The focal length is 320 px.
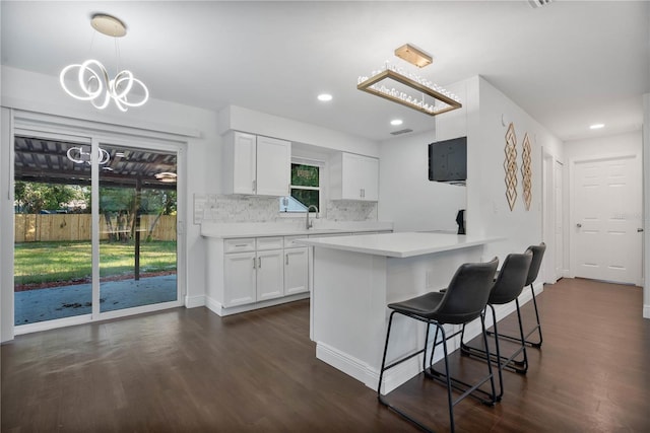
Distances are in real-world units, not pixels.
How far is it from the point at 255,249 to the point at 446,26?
111 inches

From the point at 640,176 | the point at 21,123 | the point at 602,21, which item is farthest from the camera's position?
the point at 640,176

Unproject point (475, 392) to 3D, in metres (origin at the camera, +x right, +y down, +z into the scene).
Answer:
(0.95, 1.11, 2.01)

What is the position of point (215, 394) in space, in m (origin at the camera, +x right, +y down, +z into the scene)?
(-0.68, 1.12, 2.00)

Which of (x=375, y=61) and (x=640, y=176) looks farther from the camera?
(x=640, y=176)

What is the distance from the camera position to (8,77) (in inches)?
111

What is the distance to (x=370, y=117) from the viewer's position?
429 centimetres

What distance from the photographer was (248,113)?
396cm

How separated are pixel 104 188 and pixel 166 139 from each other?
0.84m

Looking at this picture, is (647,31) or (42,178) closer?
(647,31)

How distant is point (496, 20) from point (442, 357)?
2478 millimetres

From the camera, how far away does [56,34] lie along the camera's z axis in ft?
7.66

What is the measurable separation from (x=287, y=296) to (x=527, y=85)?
3561mm

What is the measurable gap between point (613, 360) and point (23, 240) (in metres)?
5.16

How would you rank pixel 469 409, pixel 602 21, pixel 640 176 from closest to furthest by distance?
pixel 469 409 < pixel 602 21 < pixel 640 176

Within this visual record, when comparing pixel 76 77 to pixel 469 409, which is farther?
pixel 76 77

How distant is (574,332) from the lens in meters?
3.03

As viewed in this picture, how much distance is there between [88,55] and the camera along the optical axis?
2.62 meters

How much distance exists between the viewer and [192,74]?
297cm

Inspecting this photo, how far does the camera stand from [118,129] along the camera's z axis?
3.38m

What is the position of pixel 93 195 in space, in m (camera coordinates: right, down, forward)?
(-2.42, -0.22, 3.35)

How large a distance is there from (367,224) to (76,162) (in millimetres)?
4120

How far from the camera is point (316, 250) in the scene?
254 centimetres
